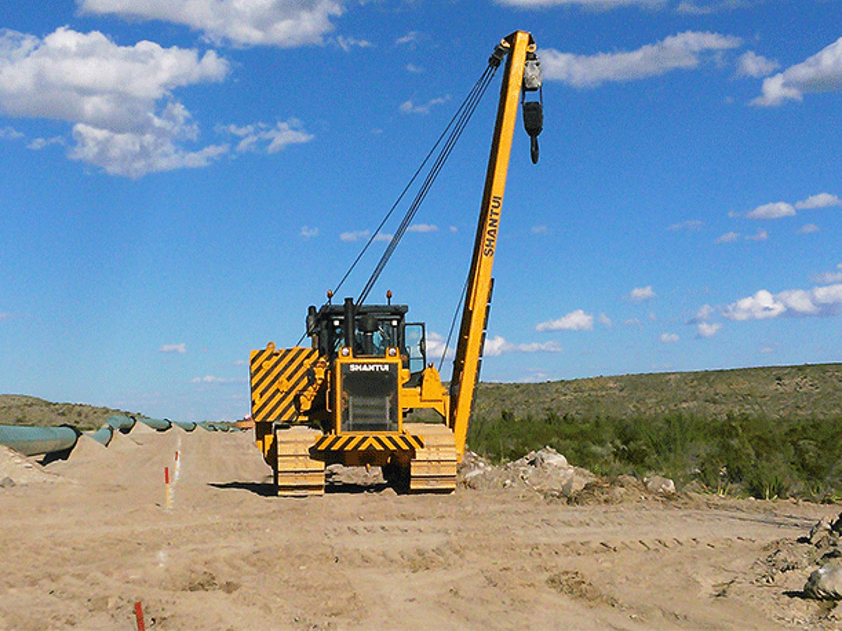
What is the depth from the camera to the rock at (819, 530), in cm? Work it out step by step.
Opposite edges: (832, 518), (809, 542)
Physical span across the view ≈ 37.6 cm
Span in the image = √((832 − 809)² + (542 − 518)²) = 33 px
Focal length ≈ 970 px
Distance from the camera = focal length × physical span / span in the image = 970 × 37.6 / 33 = 1105.2 cm
